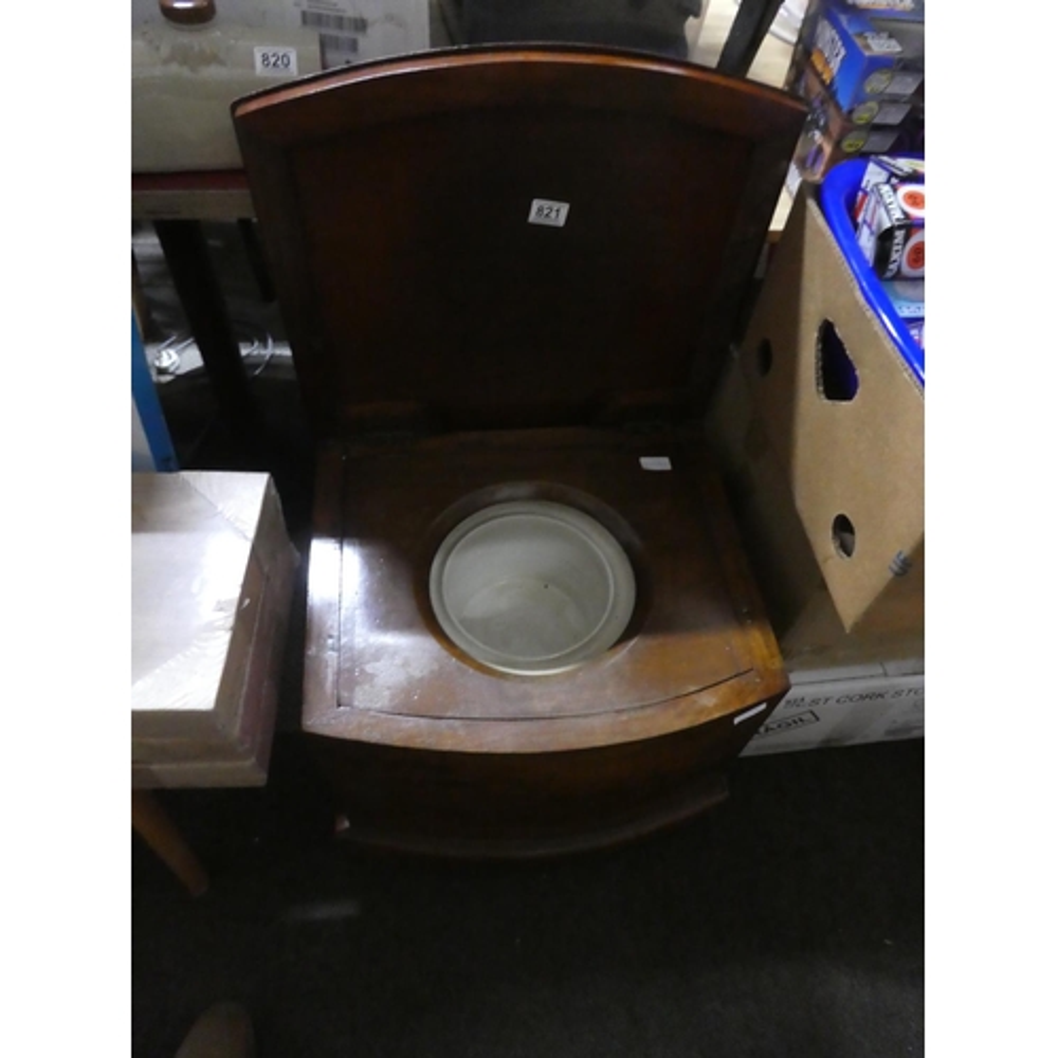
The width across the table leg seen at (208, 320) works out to 46 millimeters.
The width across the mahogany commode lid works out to 430 millimeters.
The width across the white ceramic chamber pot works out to 208 millimeters.
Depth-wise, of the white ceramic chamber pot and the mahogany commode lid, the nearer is the mahogany commode lid.
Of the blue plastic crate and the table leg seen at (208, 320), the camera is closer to the blue plastic crate.
